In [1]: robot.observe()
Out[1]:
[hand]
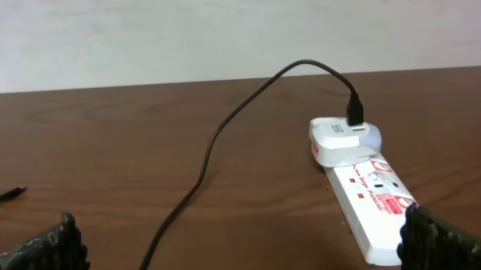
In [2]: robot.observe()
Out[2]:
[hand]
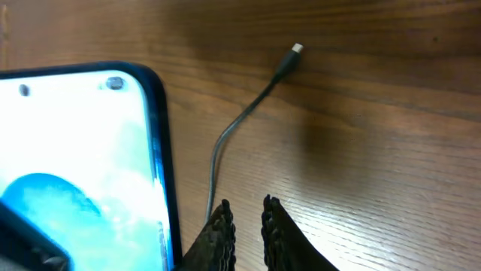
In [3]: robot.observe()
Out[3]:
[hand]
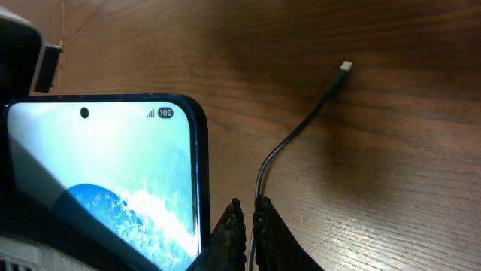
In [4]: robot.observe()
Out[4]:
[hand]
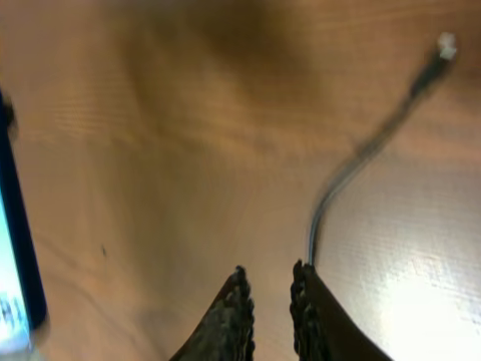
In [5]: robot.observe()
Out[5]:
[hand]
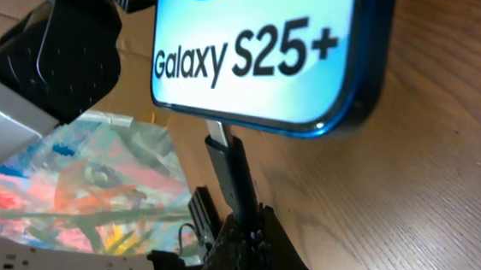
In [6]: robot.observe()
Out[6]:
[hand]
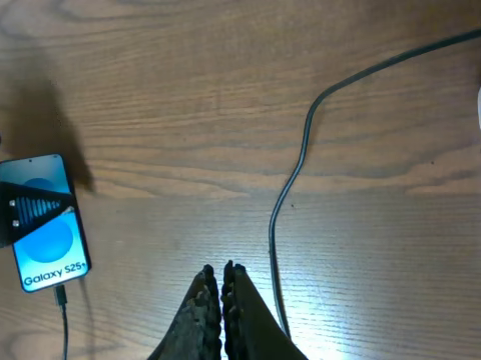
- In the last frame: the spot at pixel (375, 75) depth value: 29.4cm.
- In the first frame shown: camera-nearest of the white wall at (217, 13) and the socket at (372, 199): The socket.
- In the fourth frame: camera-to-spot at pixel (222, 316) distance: 6.9cm.
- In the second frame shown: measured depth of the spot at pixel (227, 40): 23.8cm.
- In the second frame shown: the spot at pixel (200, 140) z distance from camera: 26.2cm.
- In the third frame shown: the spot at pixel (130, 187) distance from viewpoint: 8.0cm.
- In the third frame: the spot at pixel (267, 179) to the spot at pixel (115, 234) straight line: 17.3cm.
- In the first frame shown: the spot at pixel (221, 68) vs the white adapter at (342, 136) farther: The spot at pixel (221, 68).
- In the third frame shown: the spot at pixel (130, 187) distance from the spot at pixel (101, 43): 53.8cm.
